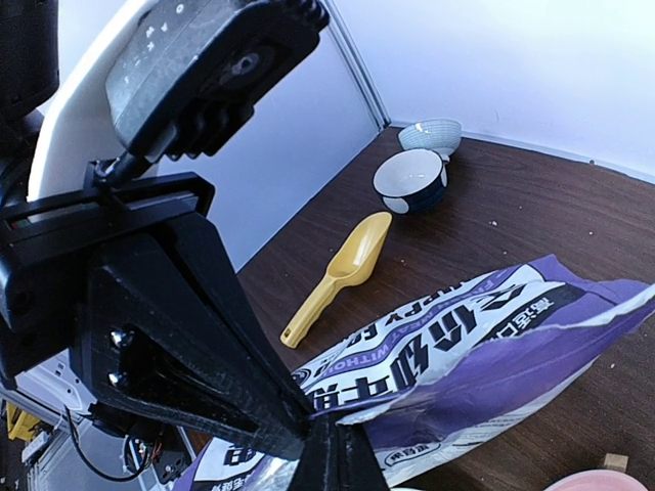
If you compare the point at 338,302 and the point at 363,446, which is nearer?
the point at 363,446

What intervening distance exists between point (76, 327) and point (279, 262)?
0.523 metres

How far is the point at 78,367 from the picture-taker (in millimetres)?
89

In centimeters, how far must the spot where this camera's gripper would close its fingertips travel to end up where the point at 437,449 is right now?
4.4

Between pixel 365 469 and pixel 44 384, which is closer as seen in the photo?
pixel 365 469

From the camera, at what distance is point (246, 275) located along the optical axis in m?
0.623

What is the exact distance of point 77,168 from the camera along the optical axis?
0.078 m

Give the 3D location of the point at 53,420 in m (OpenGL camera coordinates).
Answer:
(-0.595, -0.379, -0.504)

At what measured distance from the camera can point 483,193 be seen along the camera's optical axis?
49.4 centimetres

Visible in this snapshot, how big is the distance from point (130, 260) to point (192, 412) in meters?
0.051

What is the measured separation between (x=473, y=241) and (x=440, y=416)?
0.379 m

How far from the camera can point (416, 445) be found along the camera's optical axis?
0.108 meters

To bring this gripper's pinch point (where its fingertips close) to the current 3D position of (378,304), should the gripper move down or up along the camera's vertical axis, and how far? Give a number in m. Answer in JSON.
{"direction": "down", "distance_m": 0.026}

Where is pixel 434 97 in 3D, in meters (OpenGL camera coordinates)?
(0.203, 0.290, -0.633)

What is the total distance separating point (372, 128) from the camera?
2.629 ft

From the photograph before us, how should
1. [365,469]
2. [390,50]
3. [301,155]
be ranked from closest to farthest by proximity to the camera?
[365,469], [390,50], [301,155]

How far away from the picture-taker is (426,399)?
0.344 ft

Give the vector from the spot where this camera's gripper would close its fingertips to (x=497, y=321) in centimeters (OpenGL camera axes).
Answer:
(6.8, 2.1, -4.1)

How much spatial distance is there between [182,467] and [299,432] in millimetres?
448

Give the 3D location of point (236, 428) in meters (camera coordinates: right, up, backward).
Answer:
(-0.029, -0.055, -0.091)

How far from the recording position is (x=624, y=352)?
0.258 metres

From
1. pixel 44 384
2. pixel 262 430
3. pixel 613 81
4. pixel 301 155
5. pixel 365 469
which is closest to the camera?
pixel 365 469

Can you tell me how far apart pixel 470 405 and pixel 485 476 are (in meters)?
0.246

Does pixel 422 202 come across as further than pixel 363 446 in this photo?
Yes

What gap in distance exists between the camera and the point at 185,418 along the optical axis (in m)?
0.093

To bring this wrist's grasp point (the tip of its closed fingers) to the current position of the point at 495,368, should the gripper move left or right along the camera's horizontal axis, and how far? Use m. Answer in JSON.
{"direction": "right", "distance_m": 0.054}

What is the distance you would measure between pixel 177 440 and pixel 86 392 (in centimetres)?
15.7
